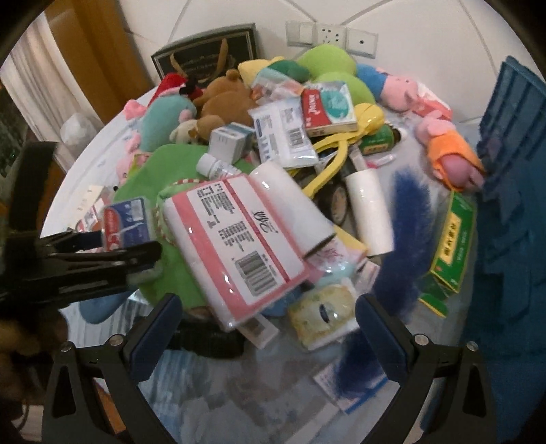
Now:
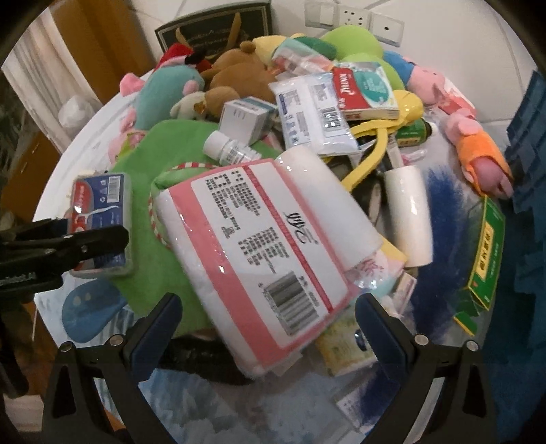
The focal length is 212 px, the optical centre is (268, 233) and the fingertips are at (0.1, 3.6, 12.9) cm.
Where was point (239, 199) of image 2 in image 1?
[219, 203]
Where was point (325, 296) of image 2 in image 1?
[282, 270]
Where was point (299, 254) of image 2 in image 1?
[262, 239]
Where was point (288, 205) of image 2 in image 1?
[255, 206]
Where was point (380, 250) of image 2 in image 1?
[340, 241]
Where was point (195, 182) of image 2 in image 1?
[189, 192]
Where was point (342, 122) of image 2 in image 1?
[305, 139]
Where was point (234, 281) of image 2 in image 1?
[214, 256]
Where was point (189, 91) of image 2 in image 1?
[184, 119]
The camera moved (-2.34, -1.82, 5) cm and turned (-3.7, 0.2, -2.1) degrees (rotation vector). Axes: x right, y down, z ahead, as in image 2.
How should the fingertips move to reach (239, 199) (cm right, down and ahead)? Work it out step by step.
In image 1: (219, 203)
Lens distortion: small
With the camera's turn undone = (219, 203) rotated by (3.7, -0.2, 2.1) degrees = (219, 187)
Shift in x = 219 − 239 = -20 px
Pixels from centre = 219 − 268 = -49 px
Depth = (focal length × move right − pixels from centre × move ahead) ÷ shift = (212 × (-2.34) − (-49) × 5) ÷ (-20) = (-496.08 − (-245)) ÷ (-20) = -251.08 ÷ (-20) = 12.6 cm
Right of the camera = (x − centre x) × depth ÷ focal length = (239 − 268) × 12.6 ÷ 212 = -1.7 cm
Down from the camera = (y − centre y) × depth ÷ focal length = (199 − 233) × 12.6 ÷ 212 = -2.0 cm
Offset = (right, down, depth) − fingertips = (-1.7, -2.0, 12.6) − (0.1, 3.6, 12.9) = (-1.8, -5.6, -0.3) cm
Between the fingers? no
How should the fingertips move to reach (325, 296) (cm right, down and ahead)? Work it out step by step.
In image 1: (282, 270)
Lens distortion: small
With the camera's turn undone = (282, 270) rotated by (3.7, -0.2, 2.1) degrees = (280, 256)
Shift in x = 280 − 325 = -45 px
Pixels from centre = 280 − 268 = 12 px
Depth = (focal length × move right − pixels from centre × move ahead) ÷ shift = (212 × (-2.34) − 12 × 5) ÷ (-45) = (-496.08 − 60) ÷ (-45) = -556.08 ÷ (-45) = 12.4 cm
Right of the camera ≈ 3.5 cm
Down from the camera ≈ 3.9 cm
Offset = (right, down, depth) − fingertips = (3.5, 3.9, 12.4) − (0.1, 3.6, 12.9) = (3.4, 0.3, -0.5) cm
Between the fingers? maybe
